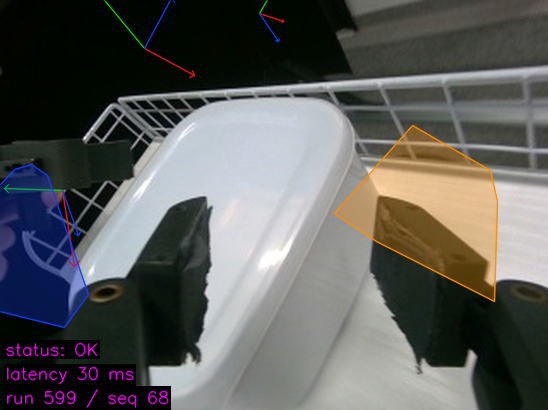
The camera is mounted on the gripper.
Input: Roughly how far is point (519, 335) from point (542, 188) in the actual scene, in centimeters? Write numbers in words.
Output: fifteen centimetres
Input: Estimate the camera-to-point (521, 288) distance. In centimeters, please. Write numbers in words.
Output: seven centimetres
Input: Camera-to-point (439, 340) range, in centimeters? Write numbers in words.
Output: seven centimetres
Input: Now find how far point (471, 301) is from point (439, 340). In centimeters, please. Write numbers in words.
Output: one centimetre
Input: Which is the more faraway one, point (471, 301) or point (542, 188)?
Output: point (542, 188)
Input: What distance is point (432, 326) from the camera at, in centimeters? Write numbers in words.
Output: seven centimetres
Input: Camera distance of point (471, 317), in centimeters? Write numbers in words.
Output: seven centimetres
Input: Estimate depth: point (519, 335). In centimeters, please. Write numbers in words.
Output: six centimetres
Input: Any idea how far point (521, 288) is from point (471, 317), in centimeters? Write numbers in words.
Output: one centimetre
